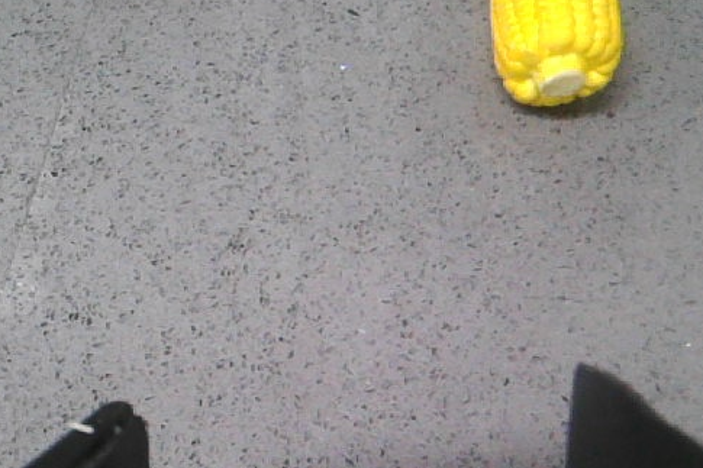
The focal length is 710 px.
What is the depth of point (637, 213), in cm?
28.4
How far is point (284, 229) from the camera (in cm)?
28.0
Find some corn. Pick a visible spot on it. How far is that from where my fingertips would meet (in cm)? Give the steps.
Where the fingertips would meet: at (367, 448), depth ≈ 11.7 cm
Corn: at (558, 38), depth ≈ 27.4 cm
Forward = object depth − fingertip depth = 27.4 − 11.7 = 15.7 cm
Right of the fingertips ≈ 7.7 cm
Down from the fingertips ≈ -11.4 cm
Distance = √(forward² + right² + down²) = √(15.7² + 7.7² + (-11.4)²) = 20.9 cm
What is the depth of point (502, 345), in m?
0.257
